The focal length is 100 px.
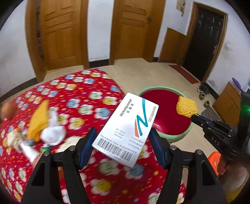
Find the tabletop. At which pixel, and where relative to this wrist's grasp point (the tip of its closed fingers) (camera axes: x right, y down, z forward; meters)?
(81,100), offset (-0.126, -0.044, 0.136)

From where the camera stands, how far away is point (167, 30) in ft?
4.56

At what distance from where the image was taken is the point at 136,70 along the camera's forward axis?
1.55m

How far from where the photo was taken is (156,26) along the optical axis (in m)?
1.32

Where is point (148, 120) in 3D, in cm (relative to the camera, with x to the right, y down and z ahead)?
(2.9, 1.9, 10.9)

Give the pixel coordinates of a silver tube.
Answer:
(27, 151)

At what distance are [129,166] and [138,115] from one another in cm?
5.8

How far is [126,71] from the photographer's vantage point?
1.51 meters

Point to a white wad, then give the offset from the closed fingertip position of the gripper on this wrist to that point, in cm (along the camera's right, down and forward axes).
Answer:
[53, 133], offset (-14.9, 2.7, 2.5)

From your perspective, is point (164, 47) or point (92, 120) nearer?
point (92, 120)

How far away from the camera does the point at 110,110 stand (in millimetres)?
254

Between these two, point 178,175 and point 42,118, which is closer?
point 178,175

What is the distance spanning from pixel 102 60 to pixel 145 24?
116.0cm

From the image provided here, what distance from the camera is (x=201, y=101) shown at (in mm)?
1233

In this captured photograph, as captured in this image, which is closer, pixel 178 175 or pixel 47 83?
pixel 178 175

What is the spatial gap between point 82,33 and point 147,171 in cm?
154.3

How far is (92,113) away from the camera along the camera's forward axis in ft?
0.79

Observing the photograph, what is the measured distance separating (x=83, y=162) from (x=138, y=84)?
4.255 feet

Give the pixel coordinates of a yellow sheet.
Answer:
(38, 120)

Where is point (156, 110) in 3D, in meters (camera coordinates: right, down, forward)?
(0.041, 0.009, 0.117)

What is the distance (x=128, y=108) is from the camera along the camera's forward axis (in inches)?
4.58

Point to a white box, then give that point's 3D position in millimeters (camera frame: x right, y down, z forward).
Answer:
(126, 128), at (3, 26, 101)
